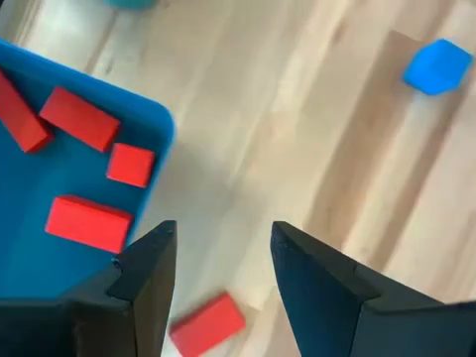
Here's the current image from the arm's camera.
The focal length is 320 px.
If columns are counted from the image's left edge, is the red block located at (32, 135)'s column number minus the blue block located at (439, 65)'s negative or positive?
Negative.
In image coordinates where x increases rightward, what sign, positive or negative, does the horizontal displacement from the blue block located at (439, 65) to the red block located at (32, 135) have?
Negative.
